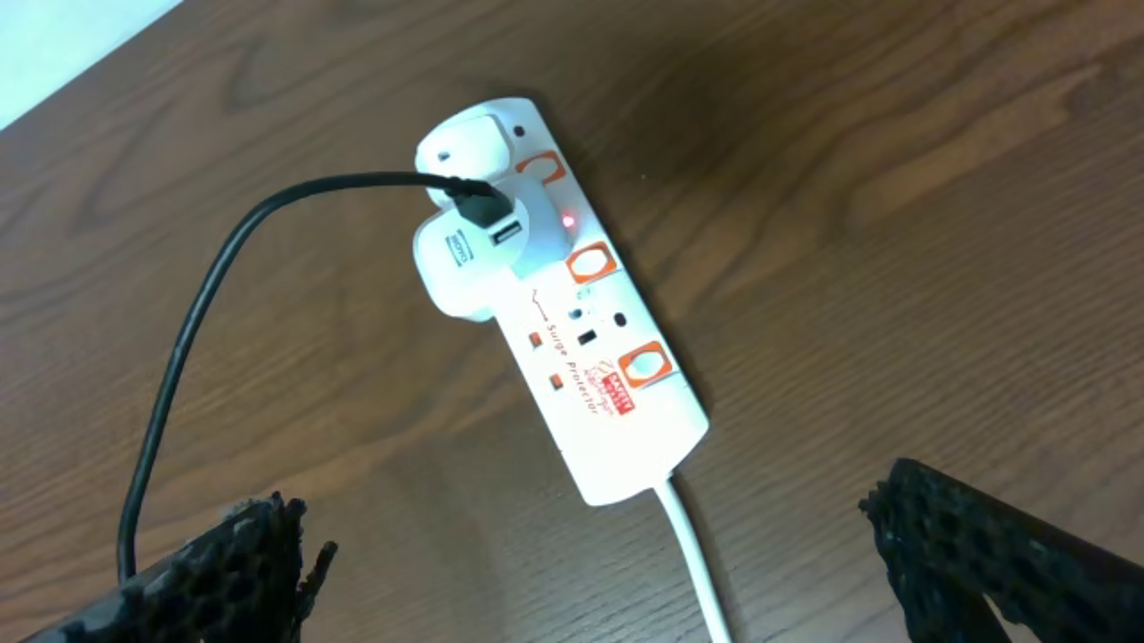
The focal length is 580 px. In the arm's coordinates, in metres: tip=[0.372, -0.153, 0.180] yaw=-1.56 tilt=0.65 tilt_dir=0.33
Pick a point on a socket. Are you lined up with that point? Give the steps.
Socket: pixel (599, 365)
Going straight down, the gripper lands at: (656, 467)
Error right in the image ≈ -0.025 m
Error up in the image ≈ 0.044 m
Image right, in the arm's axes = (cos(yaw), sin(yaw)) = (cos(-1.56), sin(-1.56)) = (0.011, -1.000)
Image up, in the arm's axes = (-sin(yaw), cos(yaw)) = (1.000, 0.011)
Move = error right × image right + error up × image up = -0.025 × (0.011, -1.000) + 0.044 × (1.000, 0.011) = (0.044, 0.025) m
Goal = tip + move = (0.372, -0.153) + (0.044, 0.025) = (0.416, -0.128) m
Length of the move = √(0.044² + 0.025²) = 0.051 m
Lined up (within 0.02 m)? 0.051 ≥ 0.02, so no
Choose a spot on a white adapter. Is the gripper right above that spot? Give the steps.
White adapter: pixel (456, 268)
Going straight down, the gripper lands at: (656, 467)
Error right in the image ≈ -0.080 m
Error up in the image ≈ 0.084 m
Image right, in the arm's axes = (cos(yaw), sin(yaw)) = (cos(-1.56), sin(-1.56)) = (0.011, -1.000)
Image up, in the arm's axes = (-sin(yaw), cos(yaw)) = (1.000, 0.011)
Move = error right × image right + error up × image up = -0.080 × (0.011, -1.000) + 0.084 × (1.000, 0.011) = (0.083, 0.081) m
Goal = tip + move = (0.372, -0.153) + (0.083, 0.081) = (0.455, -0.072) m
Length of the move = √(0.083² + 0.081²) = 0.116 m
Lined up (within 0.02 m)? 0.116 ≥ 0.02, so no
